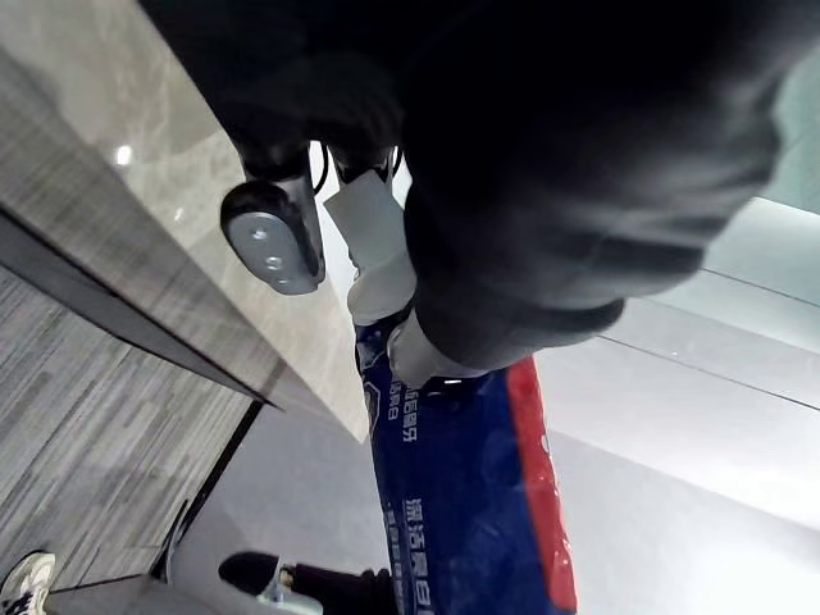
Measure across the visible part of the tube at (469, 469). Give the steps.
Physical size ≈ 4.1 cm
Edges: (377, 484), (550, 457)
Size in the image = √((550 − 377)² + (484 − 457)²) = 175 px
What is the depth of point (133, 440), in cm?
119.1
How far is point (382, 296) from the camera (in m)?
0.11
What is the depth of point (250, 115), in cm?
7.3
